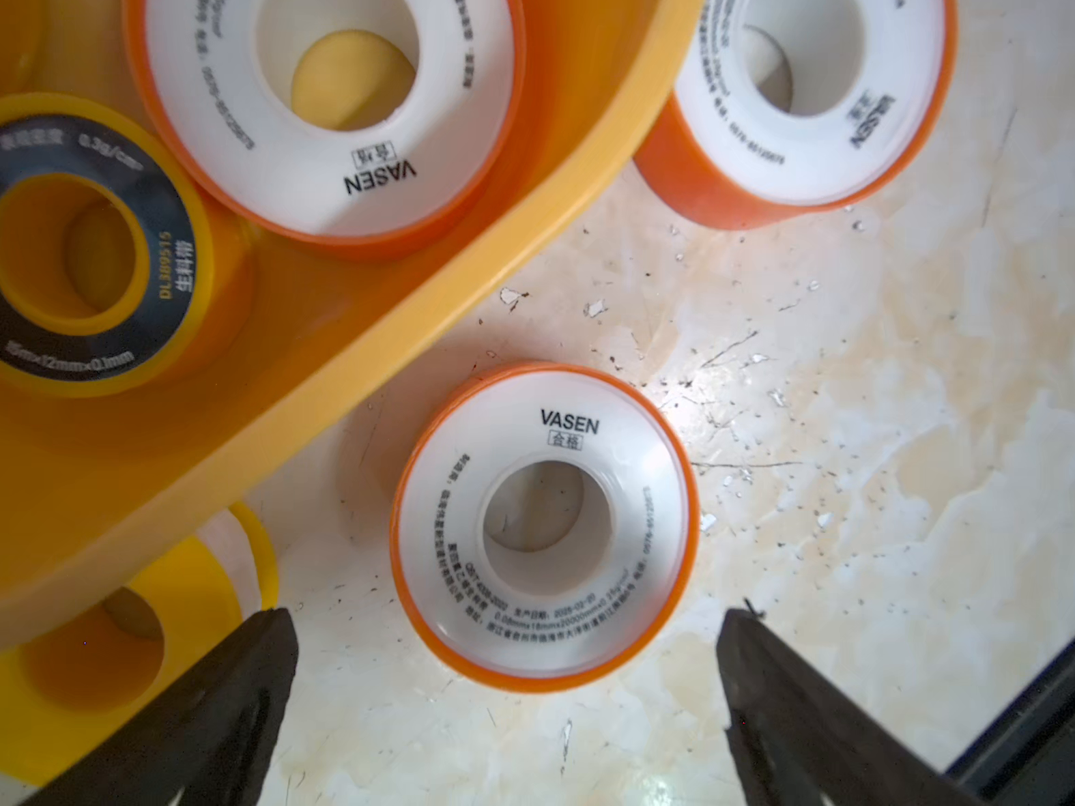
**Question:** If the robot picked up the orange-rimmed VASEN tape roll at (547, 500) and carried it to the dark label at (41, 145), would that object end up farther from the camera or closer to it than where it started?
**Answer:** closer

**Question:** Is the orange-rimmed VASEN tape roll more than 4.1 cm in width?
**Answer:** Yes.

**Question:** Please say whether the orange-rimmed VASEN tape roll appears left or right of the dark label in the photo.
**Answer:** right

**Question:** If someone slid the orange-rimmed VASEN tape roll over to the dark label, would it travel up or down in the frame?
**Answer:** up

